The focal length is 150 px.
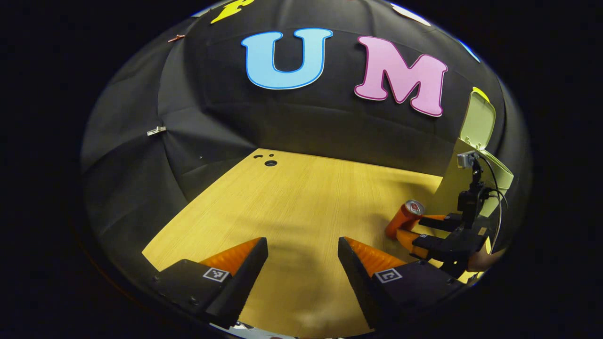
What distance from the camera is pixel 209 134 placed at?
2.008ft

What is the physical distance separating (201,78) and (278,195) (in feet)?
2.258

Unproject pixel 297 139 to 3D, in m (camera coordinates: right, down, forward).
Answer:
(-0.020, -0.171, 0.640)

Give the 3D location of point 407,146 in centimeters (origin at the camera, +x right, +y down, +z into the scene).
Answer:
(43.8, -13.2, 50.5)

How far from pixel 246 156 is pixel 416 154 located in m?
0.821

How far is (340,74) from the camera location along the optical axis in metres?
0.398

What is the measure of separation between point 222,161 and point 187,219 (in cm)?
45.6

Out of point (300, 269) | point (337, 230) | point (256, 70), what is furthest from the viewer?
point (256, 70)

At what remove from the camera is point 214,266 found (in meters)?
0.082

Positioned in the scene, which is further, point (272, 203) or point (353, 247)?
point (272, 203)

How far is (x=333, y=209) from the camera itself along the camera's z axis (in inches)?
16.42

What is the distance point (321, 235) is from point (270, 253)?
12.9 centimetres

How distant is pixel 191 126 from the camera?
1.787 ft

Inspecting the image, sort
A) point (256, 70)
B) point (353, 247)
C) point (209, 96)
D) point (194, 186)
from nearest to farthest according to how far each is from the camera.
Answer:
point (353, 247)
point (256, 70)
point (209, 96)
point (194, 186)

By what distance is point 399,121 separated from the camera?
451mm

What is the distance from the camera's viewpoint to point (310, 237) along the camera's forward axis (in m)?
0.328

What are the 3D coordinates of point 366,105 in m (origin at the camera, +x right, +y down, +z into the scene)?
(0.233, -0.281, 0.453)

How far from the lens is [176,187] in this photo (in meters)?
0.583

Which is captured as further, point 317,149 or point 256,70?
point 317,149

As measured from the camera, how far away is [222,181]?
1.669 ft

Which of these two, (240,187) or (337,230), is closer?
(337,230)

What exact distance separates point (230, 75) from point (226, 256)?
674 mm

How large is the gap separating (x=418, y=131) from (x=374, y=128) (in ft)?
0.633
